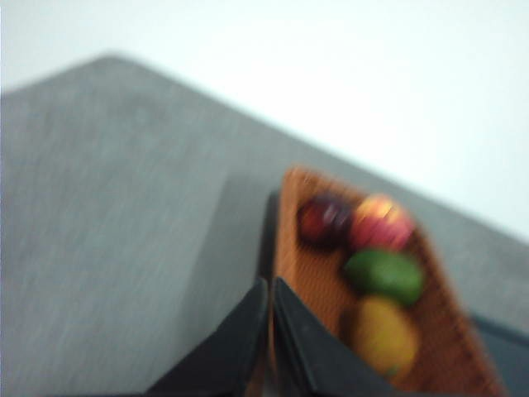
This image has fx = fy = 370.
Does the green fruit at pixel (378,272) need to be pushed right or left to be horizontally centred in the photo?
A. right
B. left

B

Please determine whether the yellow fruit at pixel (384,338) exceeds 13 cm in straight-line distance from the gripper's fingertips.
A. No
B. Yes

B

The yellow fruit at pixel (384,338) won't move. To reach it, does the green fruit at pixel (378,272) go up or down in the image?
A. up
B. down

B

